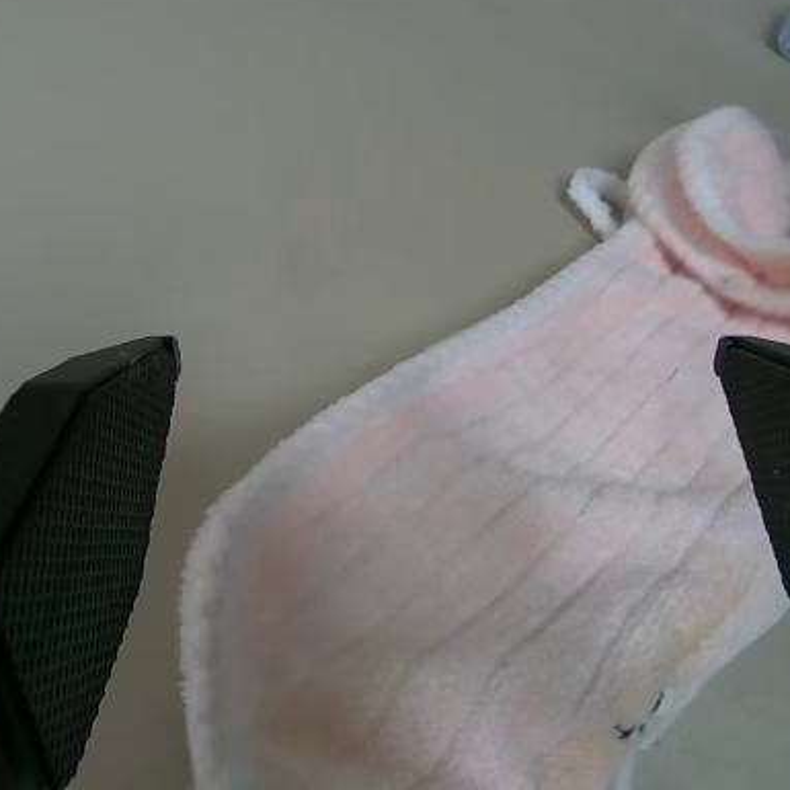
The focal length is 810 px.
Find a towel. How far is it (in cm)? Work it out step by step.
Pixel: (479, 583)
Endpoints: (402, 366), (696, 690)
Size in pixels = √((696 - 402)² + (690 - 366)²) = 438 px
Physical size ≈ 9.7 cm
Distance = focal length × physical size / size in pixels = 810 × 9.7 / 438 = 17.9 cm
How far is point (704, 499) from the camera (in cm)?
21.0
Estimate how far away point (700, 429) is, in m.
0.227
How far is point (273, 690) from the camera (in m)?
0.144
